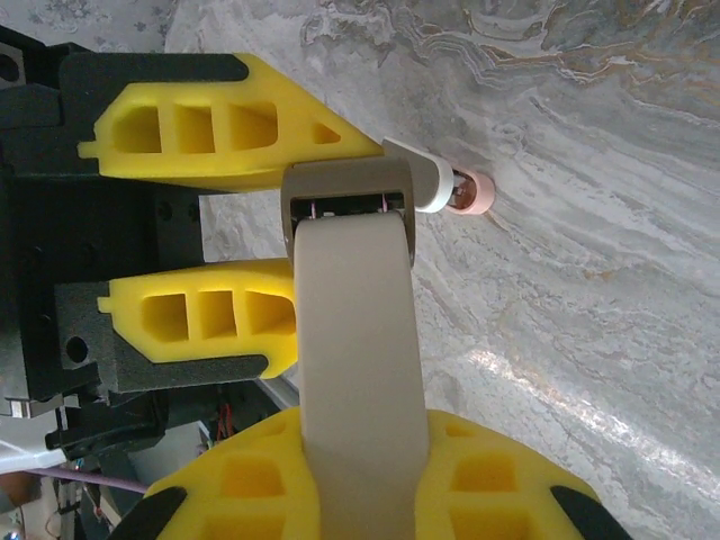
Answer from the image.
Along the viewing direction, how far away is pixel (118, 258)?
12.6 cm

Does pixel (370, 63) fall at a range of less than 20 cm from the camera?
nope

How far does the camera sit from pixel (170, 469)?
58.1 cm

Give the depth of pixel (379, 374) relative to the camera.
7.5 cm

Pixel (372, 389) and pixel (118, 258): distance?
9.1 cm

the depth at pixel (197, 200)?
15.6 cm

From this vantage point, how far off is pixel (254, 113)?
10.0 cm

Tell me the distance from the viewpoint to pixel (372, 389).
7.4 cm

